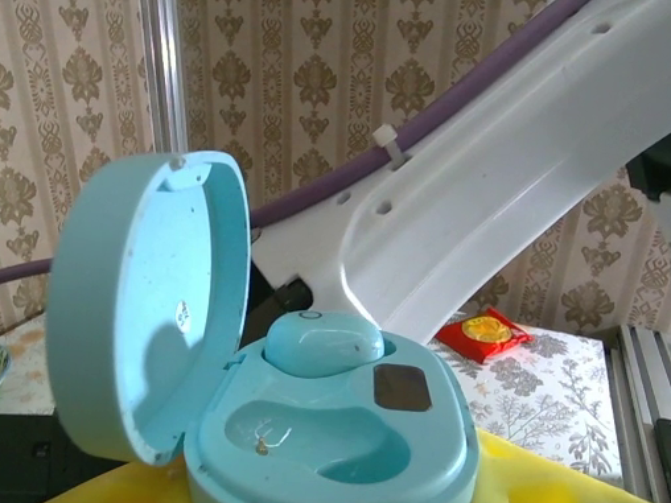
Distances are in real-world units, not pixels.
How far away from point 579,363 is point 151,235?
0.648 meters

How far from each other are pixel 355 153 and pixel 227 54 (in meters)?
0.251

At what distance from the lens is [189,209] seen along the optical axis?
8.9cm

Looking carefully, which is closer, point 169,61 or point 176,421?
point 176,421

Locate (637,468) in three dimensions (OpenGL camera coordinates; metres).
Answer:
(0.282, -0.202, -0.471)

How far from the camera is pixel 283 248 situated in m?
0.173

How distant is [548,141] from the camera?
0.171 meters

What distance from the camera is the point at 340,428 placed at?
0.072m

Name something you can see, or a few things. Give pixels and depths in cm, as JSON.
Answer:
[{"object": "open case", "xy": [338, 483], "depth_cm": 5.6}]

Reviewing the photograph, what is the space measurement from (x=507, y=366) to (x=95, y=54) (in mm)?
690

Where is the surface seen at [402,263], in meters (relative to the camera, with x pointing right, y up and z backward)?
(0.021, -0.004, -0.161)

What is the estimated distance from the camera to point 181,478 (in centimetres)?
6.8

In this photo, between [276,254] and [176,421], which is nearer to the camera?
[176,421]

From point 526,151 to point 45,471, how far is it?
0.182 meters

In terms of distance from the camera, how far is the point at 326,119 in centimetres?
77.1

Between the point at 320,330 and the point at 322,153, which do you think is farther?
the point at 322,153

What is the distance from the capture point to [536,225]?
18.0 cm

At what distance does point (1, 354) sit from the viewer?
50.7 centimetres
